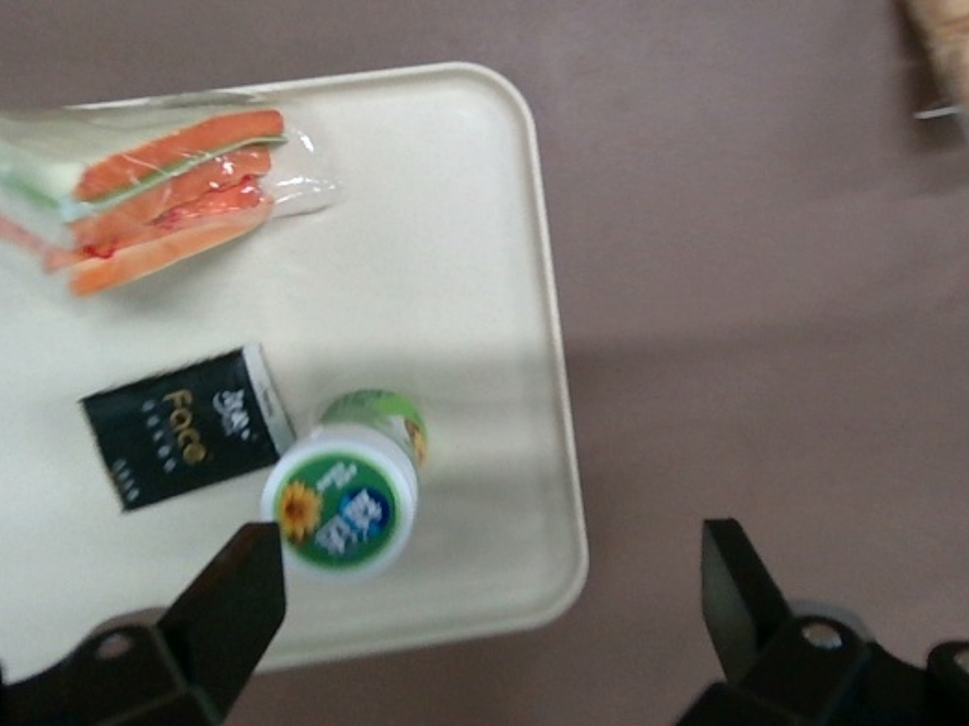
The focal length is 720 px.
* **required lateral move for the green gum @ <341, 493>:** left
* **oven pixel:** not visible
